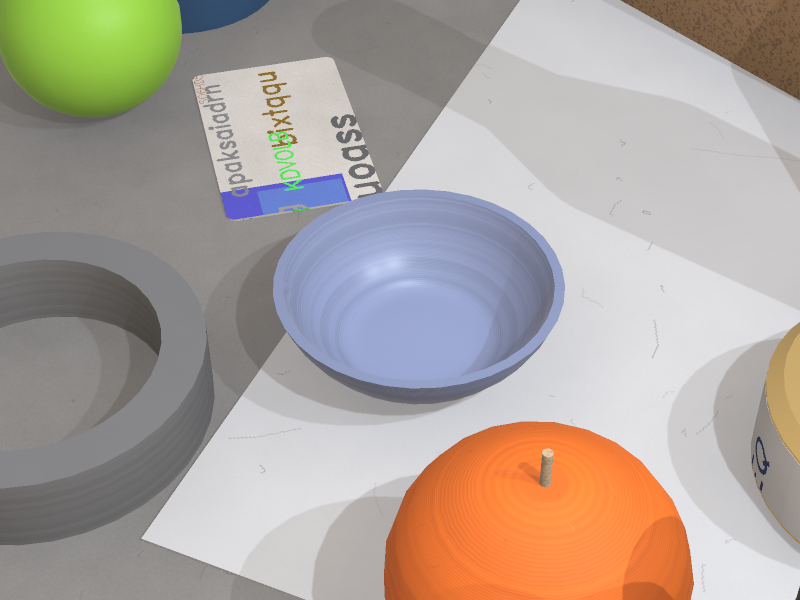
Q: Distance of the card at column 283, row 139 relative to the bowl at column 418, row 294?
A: 98 mm
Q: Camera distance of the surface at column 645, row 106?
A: 545 mm
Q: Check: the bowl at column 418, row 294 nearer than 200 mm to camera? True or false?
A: false
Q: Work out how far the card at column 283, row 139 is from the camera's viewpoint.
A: 533 mm
